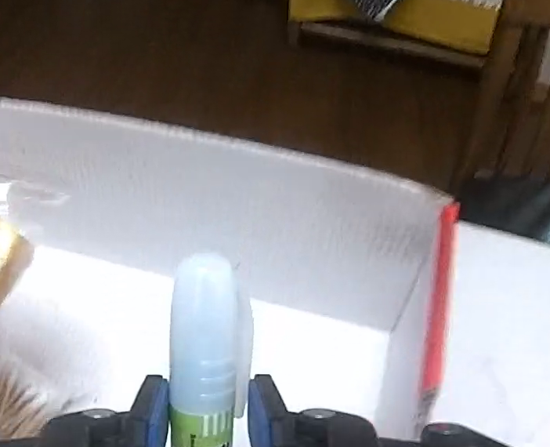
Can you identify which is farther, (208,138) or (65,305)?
(65,305)

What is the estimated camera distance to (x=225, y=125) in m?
1.546

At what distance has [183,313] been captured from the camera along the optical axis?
0.445ft

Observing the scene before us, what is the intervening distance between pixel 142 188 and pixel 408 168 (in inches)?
50.06

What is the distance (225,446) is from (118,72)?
1.696m

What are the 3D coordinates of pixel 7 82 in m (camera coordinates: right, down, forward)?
(-0.819, -0.447, 1.636)

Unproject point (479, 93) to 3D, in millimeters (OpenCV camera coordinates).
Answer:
(308, -194, 819)

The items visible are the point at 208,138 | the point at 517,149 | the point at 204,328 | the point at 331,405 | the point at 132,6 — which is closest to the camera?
the point at 204,328

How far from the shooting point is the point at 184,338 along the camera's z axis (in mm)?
135

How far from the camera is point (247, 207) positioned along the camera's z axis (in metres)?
0.283

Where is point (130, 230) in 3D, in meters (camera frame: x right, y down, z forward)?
(-0.079, 0.004, 0.315)

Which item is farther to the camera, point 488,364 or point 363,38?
point 363,38

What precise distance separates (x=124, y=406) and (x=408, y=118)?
147.9cm

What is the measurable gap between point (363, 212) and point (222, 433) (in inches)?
6.05

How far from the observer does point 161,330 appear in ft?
1.022

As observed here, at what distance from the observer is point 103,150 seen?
0.278m

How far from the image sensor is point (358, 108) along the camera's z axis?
5.367ft

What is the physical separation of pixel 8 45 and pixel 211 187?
1829 millimetres

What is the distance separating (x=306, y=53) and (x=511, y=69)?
110.5 centimetres

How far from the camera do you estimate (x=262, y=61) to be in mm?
1766

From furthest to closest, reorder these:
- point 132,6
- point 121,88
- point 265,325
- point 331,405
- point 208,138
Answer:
point 132,6, point 121,88, point 265,325, point 331,405, point 208,138

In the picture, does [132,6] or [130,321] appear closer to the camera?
[130,321]

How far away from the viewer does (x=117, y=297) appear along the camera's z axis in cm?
32.4
